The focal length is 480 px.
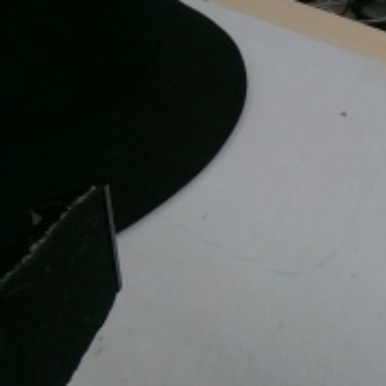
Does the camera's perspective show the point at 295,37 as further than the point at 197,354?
Yes

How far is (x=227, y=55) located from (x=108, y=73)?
11.1 cm

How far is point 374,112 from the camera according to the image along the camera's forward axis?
313 mm

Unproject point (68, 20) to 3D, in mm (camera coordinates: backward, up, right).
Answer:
(-234, 81, -57)

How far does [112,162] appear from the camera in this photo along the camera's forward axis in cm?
27.0

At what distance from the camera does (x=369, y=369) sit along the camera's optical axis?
211 mm

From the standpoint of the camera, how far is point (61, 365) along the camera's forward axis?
77 mm

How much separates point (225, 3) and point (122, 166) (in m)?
0.231

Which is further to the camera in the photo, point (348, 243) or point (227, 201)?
point (227, 201)

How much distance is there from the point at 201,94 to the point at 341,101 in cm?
9.9

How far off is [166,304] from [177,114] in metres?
0.116

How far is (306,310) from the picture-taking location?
23.1 cm

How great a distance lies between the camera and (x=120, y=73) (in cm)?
27.2

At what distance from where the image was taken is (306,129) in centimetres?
30.8

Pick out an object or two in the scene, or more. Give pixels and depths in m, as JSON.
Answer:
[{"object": "hat", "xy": [11, 57], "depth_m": 0.233}]

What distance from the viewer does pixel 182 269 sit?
25.2cm

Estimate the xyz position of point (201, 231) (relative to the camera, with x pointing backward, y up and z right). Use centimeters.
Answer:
(-26.5, -2.1, 0.6)

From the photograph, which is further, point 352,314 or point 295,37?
point 295,37
